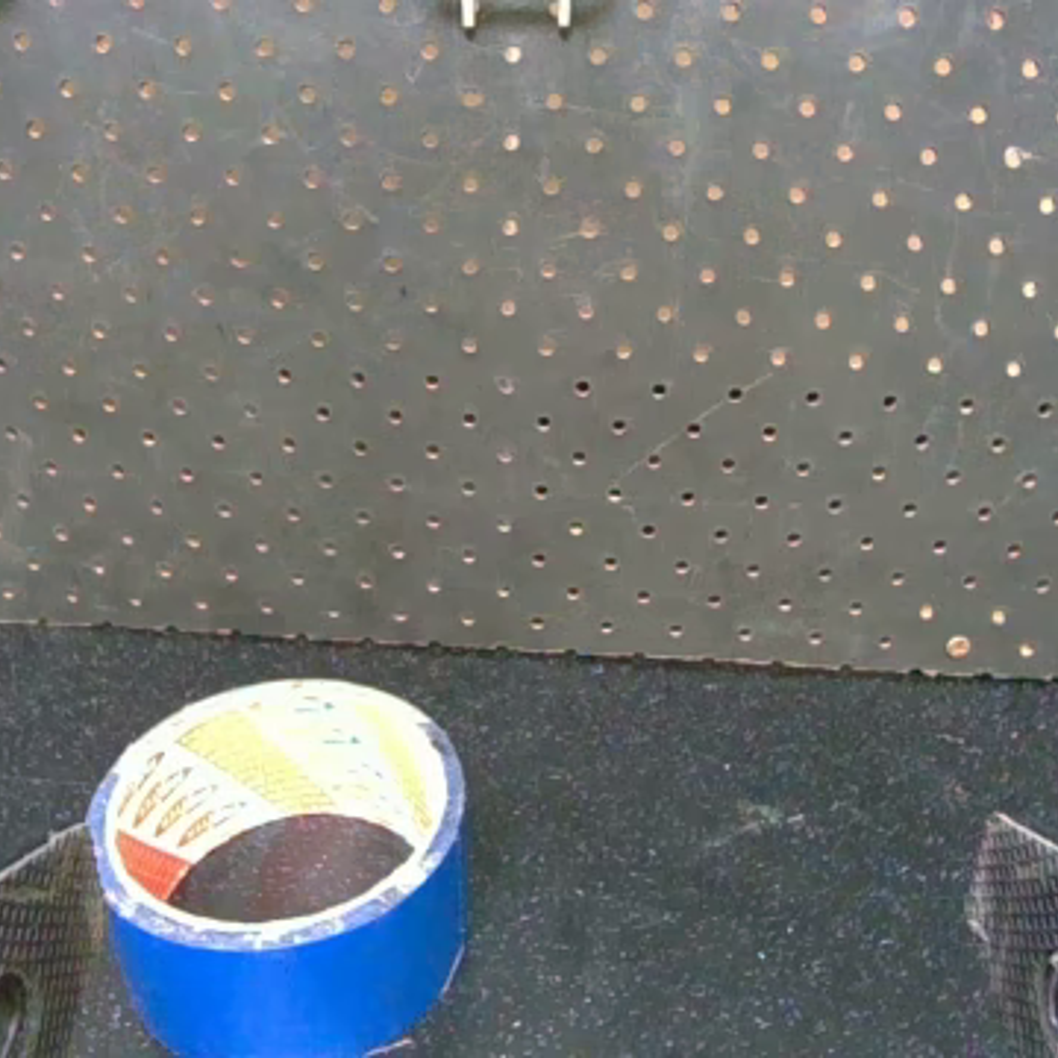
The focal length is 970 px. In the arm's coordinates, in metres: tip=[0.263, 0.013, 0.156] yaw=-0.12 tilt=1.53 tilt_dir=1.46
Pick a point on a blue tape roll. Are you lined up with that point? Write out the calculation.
Blue tape roll: pixel (318, 983)
Going straight down, the gripper lands: below the image
Gap right in the image ≈ -0.048 m
Gap up in the image ≈ 0.061 m
Image right, in the arm's axes = (cos(yaw), sin(yaw)) = (cos(-0.12), sin(-0.12)) = (0.993, -0.120)
Image up, in the arm's axes = (-sin(yaw), cos(yaw)) = (0.120, 0.993)
Move = gap right × image right + gap up × image up = -0.048 × (0.993, -0.120) + 0.061 × (0.120, 0.993) = (-0.040, 0.066) m
Target = tip + move = (0.263, 0.013) + (-0.040, 0.066) = (0.223, 0.079) m
Distance to move = √((-0.040)² + 0.066²) = 0.077 m
Lined up (within 0.02 m)? 0.077 ≥ 0.02, so no
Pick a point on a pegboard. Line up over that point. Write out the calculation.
Pegboard: pixel (874, 336)
Going straight down, the gripper lands: below the image
Gap right in the image ≈ 0.103 m
Gap up in the image ≈ 0.233 m
Image right, in the arm's axes = (cos(yaw), sin(yaw)) = (cos(-0.12), sin(-0.12)) = (0.993, -0.120)
Image up, in the arm's axes = (-sin(yaw), cos(yaw)) = (0.120, 0.993)
Move = gap right × image right + gap up × image up = 0.103 × (0.993, -0.120) + 0.233 × (0.120, 0.993) = (0.130, 0.219) m
Target = tip + move = (0.263, 0.013) + (0.130, 0.219) = (0.393, 0.232) m
Distance to move = √(0.130² + 0.219²) = 0.255 m
Lined up to begin with (within 0.02 m)? 0.255 ≥ 0.02, so no
